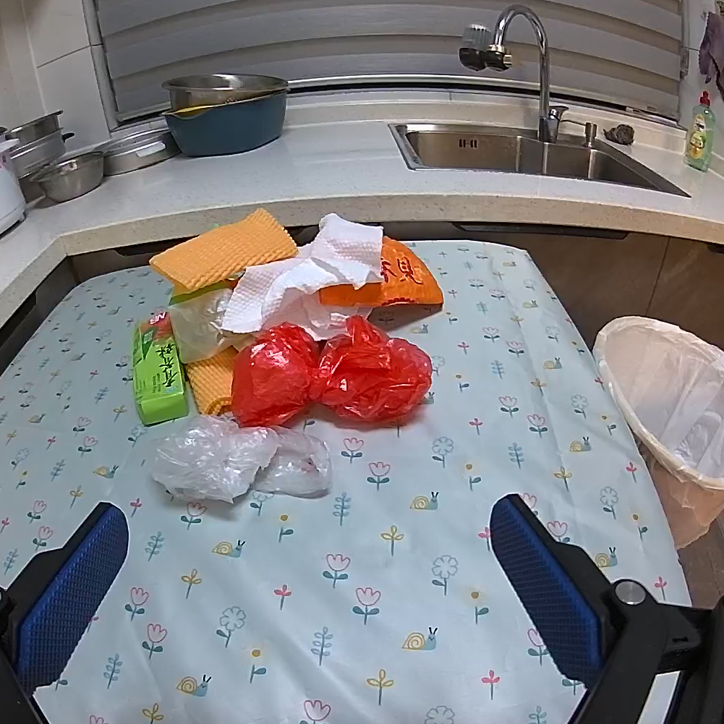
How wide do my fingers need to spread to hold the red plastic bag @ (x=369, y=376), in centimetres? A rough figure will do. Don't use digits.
eight centimetres
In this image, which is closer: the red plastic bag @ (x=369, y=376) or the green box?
the red plastic bag
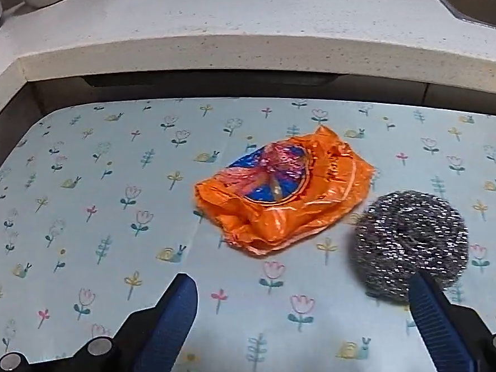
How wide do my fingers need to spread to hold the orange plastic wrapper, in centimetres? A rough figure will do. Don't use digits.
eleven centimetres
